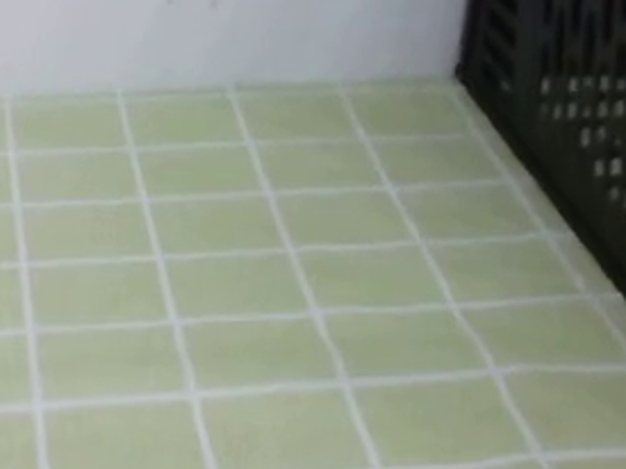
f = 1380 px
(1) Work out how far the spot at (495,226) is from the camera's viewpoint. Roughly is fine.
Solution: 0.54 m.
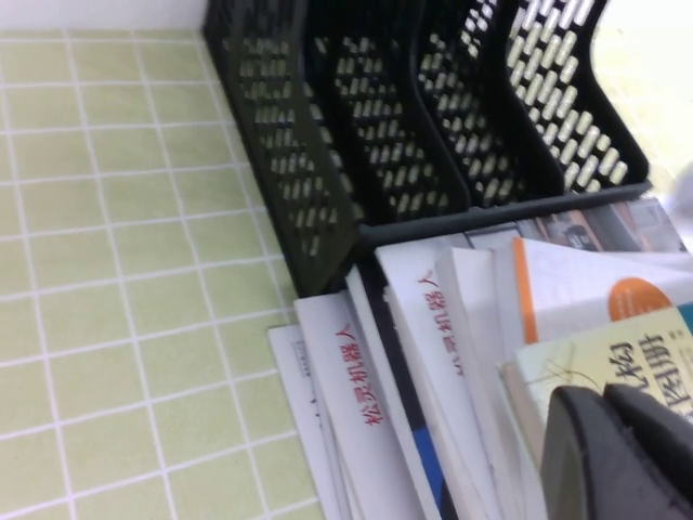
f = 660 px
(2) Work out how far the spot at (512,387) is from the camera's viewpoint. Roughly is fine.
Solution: 0.31 m.
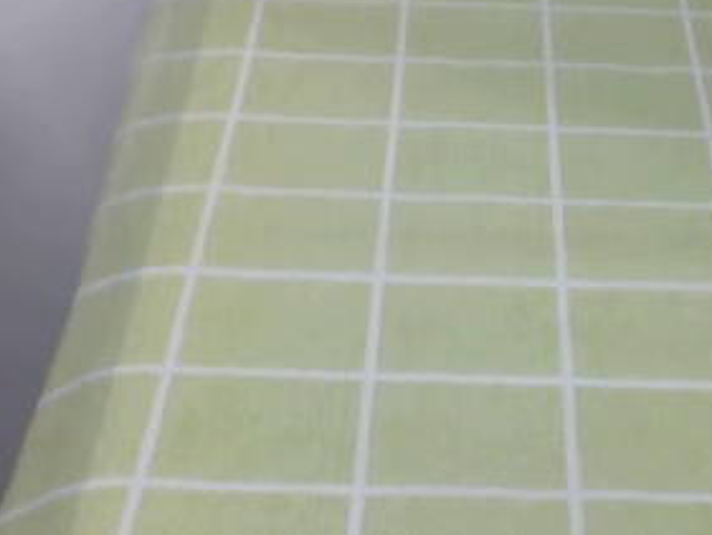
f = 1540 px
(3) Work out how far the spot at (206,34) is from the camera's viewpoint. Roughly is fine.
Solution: 0.53 m.
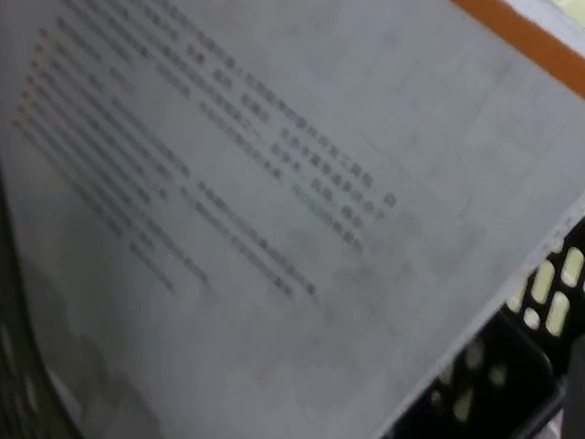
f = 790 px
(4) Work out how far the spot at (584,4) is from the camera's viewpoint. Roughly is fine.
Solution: 0.74 m.
